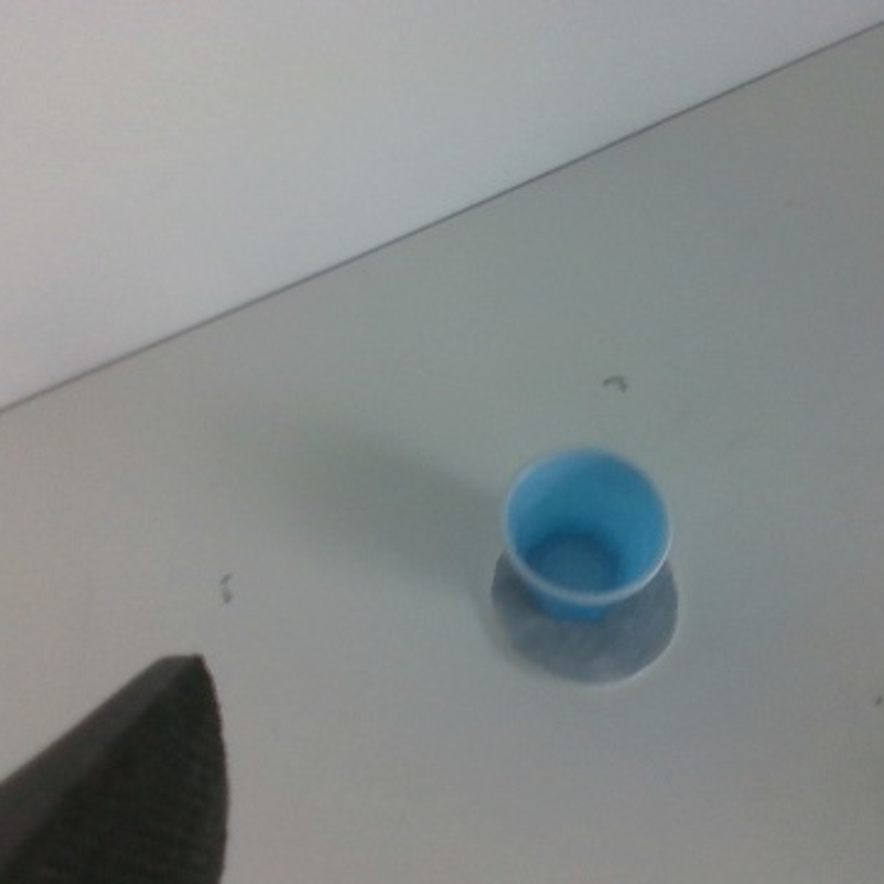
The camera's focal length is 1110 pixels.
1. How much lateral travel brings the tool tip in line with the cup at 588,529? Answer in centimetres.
2.3 centimetres to the right.
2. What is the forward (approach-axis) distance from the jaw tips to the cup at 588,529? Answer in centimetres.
39.7 centimetres.
